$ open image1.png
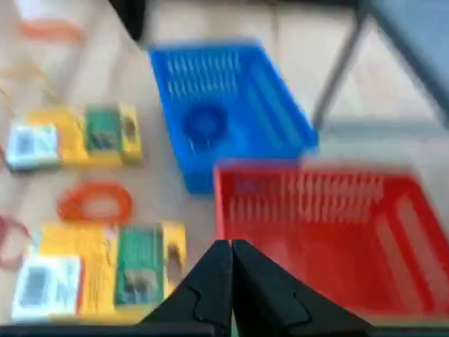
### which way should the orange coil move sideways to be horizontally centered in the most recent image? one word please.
right

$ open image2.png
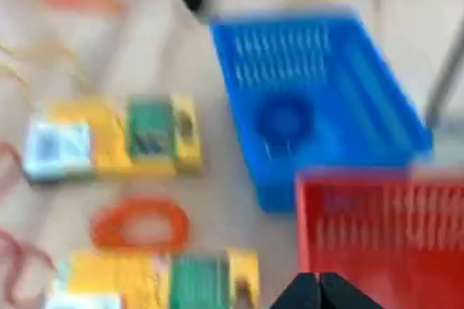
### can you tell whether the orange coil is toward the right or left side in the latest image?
left

